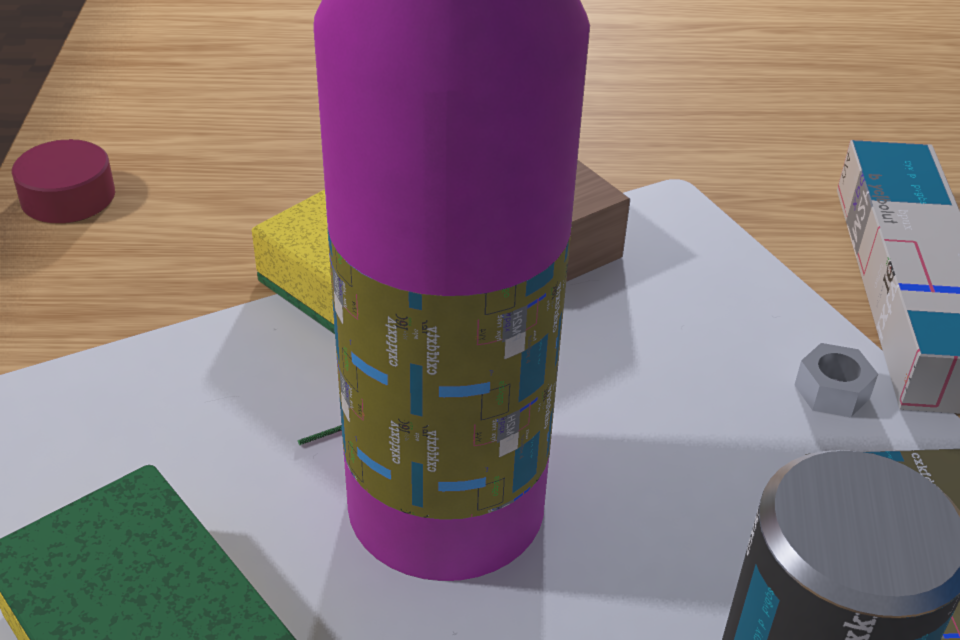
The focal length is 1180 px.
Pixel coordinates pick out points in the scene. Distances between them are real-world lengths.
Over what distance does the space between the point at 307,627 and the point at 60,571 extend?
98 millimetres

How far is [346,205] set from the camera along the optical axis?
1.275 feet

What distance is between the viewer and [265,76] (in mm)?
812

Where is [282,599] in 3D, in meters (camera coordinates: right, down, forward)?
(-0.081, 0.115, 0.485)

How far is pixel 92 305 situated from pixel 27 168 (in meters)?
0.109

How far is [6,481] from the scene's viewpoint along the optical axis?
529 millimetres

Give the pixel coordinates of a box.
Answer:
(908, 265)

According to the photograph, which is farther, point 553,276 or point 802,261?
point 802,261

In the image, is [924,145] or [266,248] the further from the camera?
[924,145]

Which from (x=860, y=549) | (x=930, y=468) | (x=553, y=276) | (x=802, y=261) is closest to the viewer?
(x=860, y=549)

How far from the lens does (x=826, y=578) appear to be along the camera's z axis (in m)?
0.350

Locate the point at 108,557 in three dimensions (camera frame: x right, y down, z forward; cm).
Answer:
(-14.1, 9.0, 44.9)

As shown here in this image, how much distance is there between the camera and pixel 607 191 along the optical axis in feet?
2.111

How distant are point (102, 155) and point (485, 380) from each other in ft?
1.205

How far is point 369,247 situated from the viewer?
391 millimetres

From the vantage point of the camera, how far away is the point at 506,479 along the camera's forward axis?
46.3 centimetres

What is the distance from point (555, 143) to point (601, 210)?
0.261 m

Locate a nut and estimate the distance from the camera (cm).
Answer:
(841, 369), 58.9 cm

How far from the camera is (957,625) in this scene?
1.515ft
